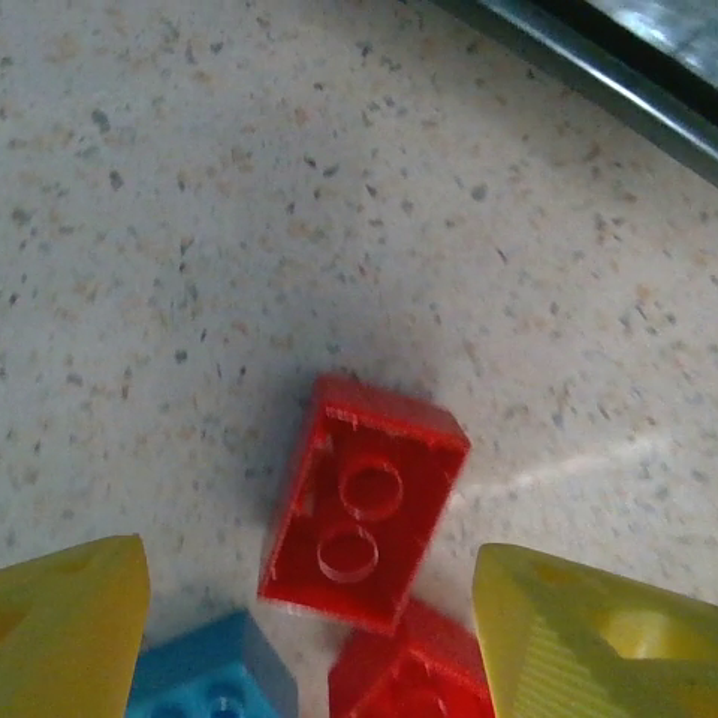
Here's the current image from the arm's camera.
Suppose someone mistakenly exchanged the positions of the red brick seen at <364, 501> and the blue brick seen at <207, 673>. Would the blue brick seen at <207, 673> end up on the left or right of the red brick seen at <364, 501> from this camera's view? Right
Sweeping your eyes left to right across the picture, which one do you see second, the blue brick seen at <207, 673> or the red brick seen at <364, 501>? The red brick
